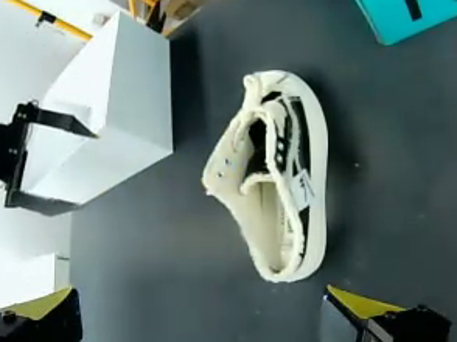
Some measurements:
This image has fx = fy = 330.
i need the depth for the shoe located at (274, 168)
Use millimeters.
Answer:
Approx. 311 mm
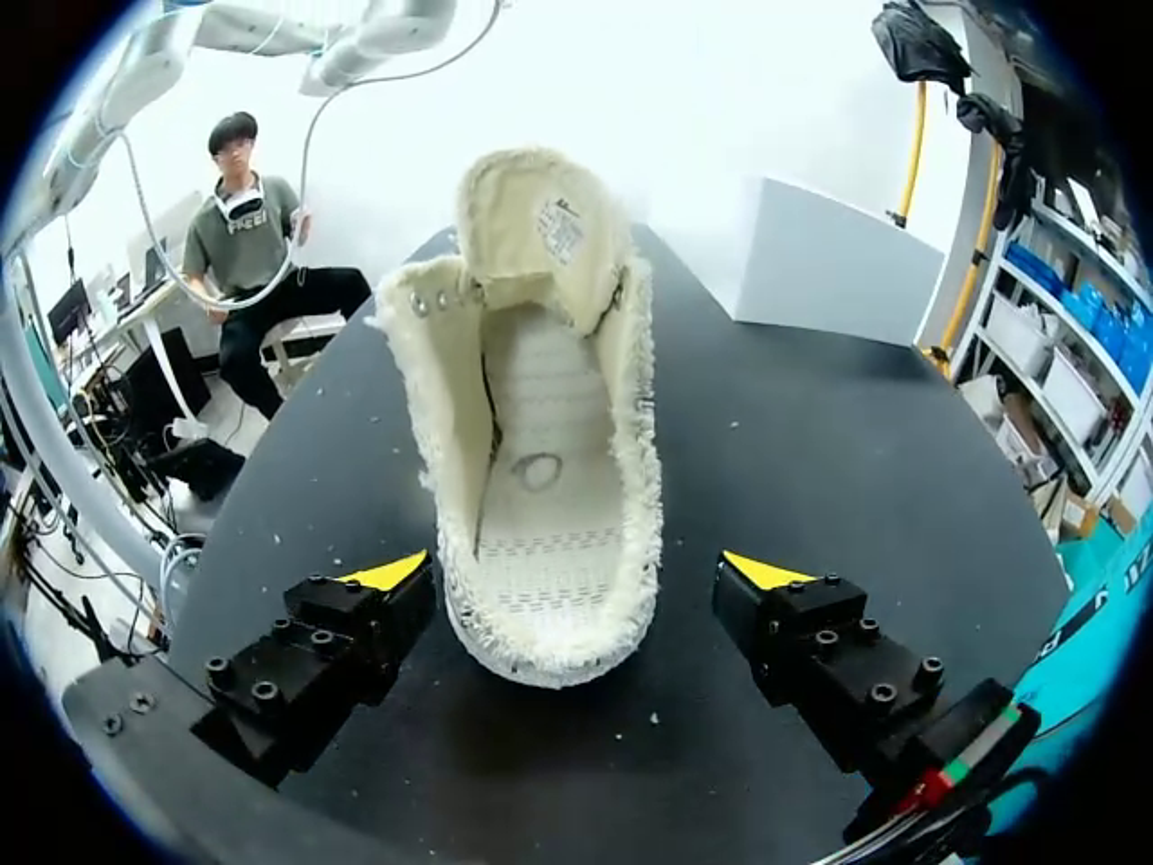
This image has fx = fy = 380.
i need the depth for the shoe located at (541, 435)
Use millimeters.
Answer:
Approx. 192 mm
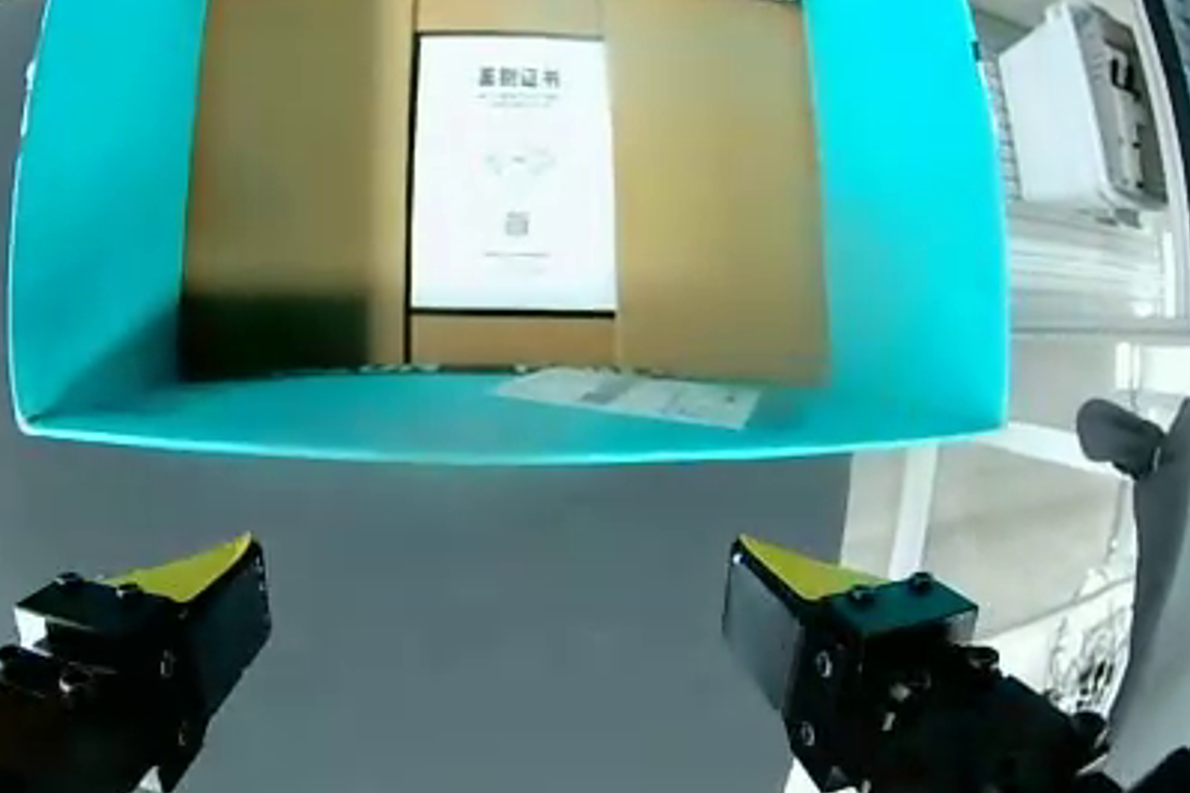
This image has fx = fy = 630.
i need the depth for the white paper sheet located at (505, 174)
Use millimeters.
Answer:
Approx. 345 mm
